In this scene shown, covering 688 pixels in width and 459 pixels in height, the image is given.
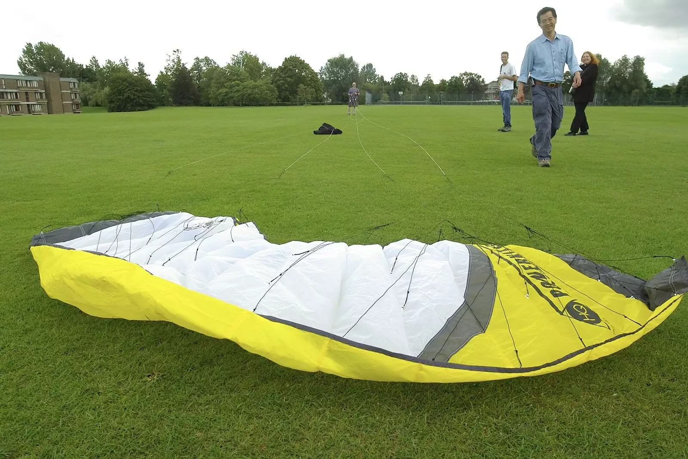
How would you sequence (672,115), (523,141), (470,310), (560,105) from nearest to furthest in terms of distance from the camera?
(470,310), (560,105), (523,141), (672,115)

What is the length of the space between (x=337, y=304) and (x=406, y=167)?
4.36 metres

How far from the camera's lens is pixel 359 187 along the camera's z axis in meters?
4.90

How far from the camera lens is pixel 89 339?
193 cm

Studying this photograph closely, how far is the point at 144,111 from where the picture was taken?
3972 centimetres

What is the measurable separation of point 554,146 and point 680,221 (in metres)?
4.86

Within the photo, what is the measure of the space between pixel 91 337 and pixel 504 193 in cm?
397

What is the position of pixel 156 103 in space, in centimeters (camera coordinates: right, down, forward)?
(-2224, -1499, 5031)

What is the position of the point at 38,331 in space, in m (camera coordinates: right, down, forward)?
(-1.44, 0.48, 2.00)

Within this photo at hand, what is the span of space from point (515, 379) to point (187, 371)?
131 cm

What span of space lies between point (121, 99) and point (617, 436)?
176 ft

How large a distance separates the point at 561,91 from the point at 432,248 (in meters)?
4.57

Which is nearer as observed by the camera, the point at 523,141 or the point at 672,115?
the point at 523,141

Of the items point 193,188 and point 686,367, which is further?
point 193,188

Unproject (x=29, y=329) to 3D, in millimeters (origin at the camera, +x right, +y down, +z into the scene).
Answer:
(-1496, 478, 2018)

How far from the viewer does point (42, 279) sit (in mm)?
2279

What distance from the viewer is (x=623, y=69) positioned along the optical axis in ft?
170

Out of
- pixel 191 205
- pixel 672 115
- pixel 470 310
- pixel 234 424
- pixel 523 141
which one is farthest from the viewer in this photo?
pixel 672 115

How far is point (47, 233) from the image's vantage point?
9.78 feet

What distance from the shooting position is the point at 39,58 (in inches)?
2628

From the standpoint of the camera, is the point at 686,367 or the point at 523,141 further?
the point at 523,141

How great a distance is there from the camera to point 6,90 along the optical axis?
150ft

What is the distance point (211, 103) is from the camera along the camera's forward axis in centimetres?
5453
